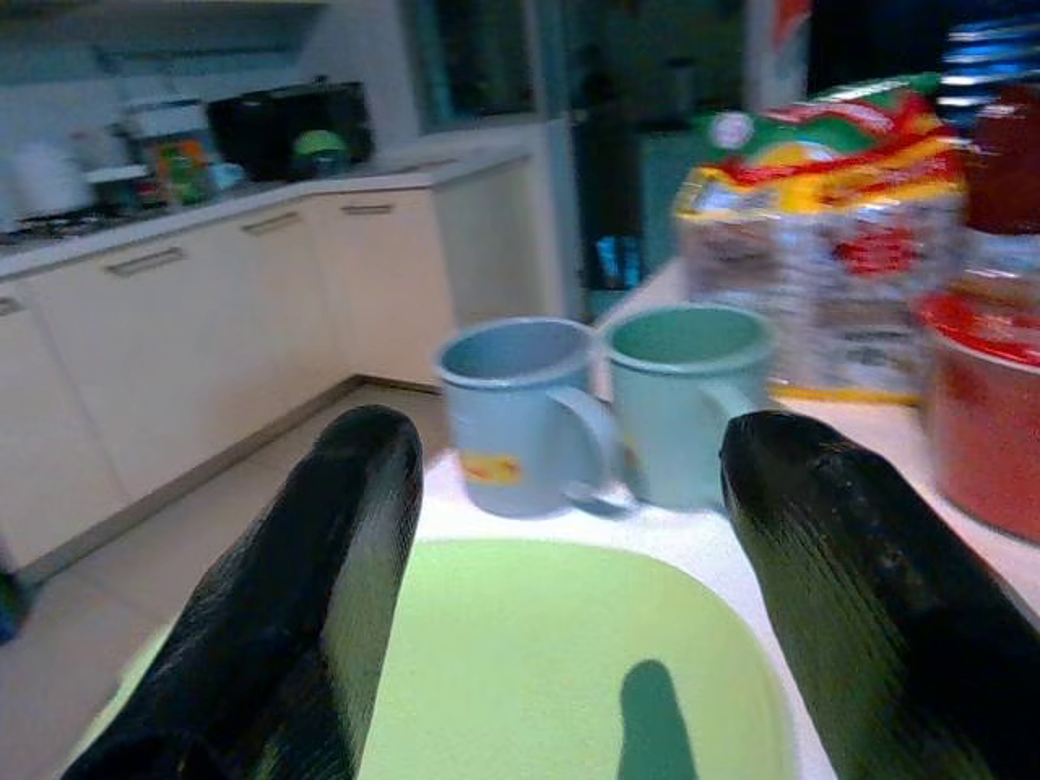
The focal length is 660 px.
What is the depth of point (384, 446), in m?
0.083
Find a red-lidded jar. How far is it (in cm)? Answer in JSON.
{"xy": [982, 416], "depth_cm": 26.7}
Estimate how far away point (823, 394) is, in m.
0.396
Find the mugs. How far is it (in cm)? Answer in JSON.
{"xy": [520, 416], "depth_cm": 30.1}
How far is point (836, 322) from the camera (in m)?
0.371
